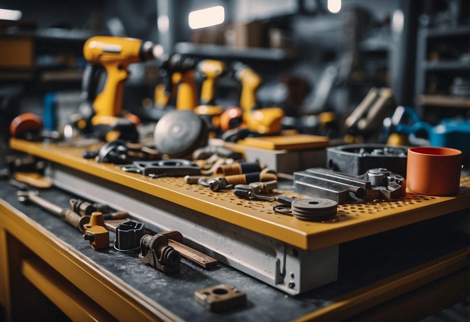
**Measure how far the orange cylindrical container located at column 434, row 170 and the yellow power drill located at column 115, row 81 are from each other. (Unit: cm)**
83.2

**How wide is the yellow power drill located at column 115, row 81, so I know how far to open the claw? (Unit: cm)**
17.2

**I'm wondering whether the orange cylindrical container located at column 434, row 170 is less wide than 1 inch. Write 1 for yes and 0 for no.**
0

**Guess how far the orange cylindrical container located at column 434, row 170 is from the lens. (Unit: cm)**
98.5

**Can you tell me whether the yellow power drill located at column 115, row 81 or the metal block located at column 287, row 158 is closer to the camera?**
metal block

